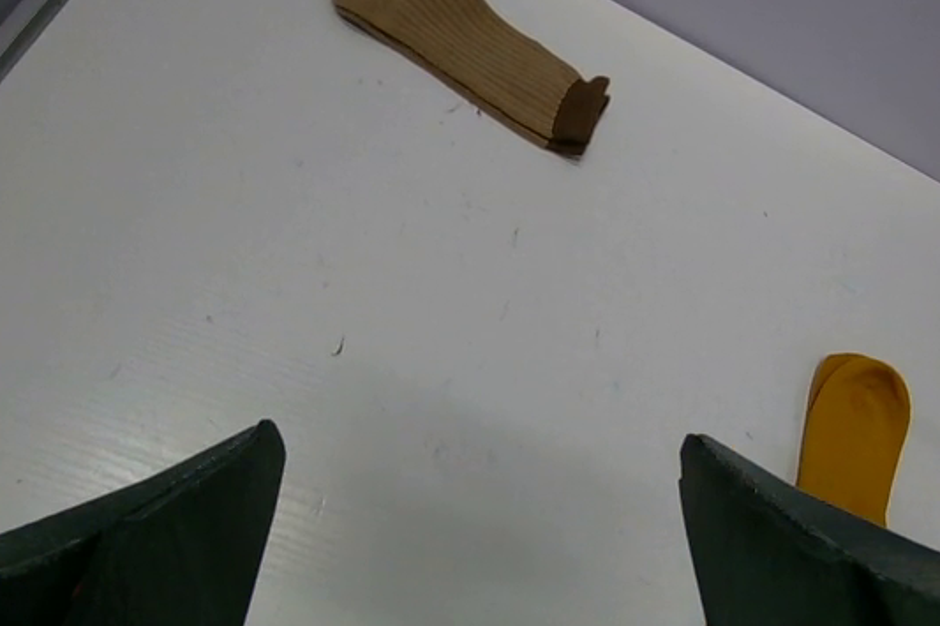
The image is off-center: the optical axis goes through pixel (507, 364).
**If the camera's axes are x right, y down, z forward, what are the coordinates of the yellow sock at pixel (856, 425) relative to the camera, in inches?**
(10.0, 1.8, 19.6)

